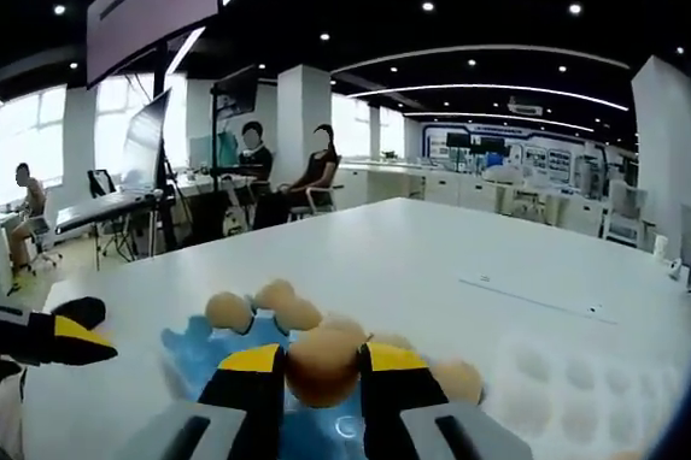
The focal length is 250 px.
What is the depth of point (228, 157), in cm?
160.5
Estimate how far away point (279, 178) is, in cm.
466.8
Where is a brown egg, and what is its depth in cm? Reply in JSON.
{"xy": [298, 313], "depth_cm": 20.8}
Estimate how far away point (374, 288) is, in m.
0.34
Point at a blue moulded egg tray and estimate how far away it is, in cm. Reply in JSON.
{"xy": [327, 438], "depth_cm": 10.8}
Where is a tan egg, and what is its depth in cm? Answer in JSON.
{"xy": [228, 312], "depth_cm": 20.5}
